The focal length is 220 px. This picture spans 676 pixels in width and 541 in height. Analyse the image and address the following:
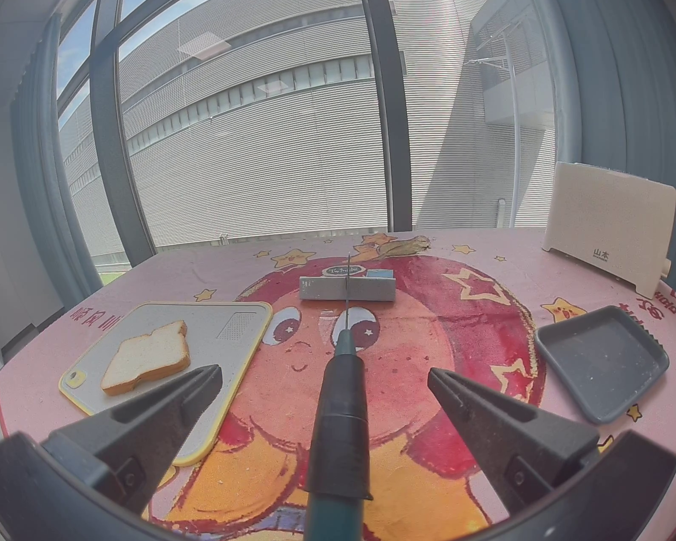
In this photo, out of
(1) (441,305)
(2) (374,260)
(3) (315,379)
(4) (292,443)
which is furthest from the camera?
(2) (374,260)

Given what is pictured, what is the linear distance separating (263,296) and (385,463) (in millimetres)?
211

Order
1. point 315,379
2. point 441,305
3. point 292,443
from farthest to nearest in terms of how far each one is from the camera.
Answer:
point 441,305, point 315,379, point 292,443

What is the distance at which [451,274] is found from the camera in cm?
26.5

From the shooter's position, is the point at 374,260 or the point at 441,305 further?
the point at 374,260

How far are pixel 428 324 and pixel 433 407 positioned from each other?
8.1 cm

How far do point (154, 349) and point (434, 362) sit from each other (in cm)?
24.7

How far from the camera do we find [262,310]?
23.3 cm

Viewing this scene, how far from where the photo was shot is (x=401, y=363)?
0.163 meters

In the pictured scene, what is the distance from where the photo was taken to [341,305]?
23.4cm

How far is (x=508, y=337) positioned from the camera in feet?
0.544

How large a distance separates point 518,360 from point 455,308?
79 millimetres

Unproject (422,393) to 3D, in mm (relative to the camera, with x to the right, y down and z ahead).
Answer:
(59, 85, 139)

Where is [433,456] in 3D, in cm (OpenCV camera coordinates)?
(5.5, 10.6, 10.1)

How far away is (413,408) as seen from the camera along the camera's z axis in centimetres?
13.0

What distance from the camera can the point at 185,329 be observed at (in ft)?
0.669

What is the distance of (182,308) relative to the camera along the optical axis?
244mm

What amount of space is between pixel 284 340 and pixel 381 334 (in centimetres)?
8.7

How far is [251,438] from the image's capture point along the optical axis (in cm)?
11.7

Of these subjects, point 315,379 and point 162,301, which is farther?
point 162,301

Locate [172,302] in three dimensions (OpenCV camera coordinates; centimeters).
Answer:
(-22.3, 4.6, 25.6)

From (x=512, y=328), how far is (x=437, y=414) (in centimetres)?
11.4

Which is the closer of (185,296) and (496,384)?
(496,384)
